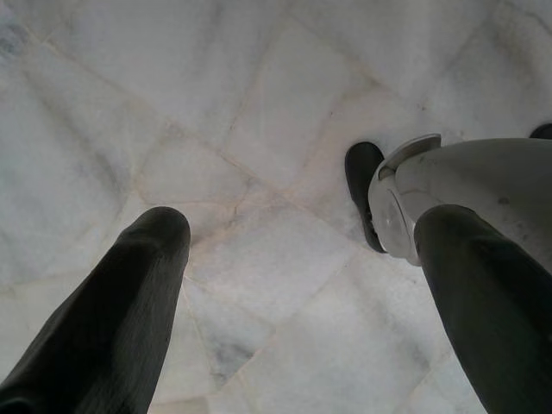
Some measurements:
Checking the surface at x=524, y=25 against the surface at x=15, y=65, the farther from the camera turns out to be the surface at x=15, y=65.
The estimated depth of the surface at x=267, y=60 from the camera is 545mm.
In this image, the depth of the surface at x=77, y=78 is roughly 576mm.
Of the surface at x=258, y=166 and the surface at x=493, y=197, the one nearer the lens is the surface at x=493, y=197.
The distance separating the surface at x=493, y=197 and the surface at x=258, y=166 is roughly 455mm.
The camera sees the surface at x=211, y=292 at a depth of 623mm.
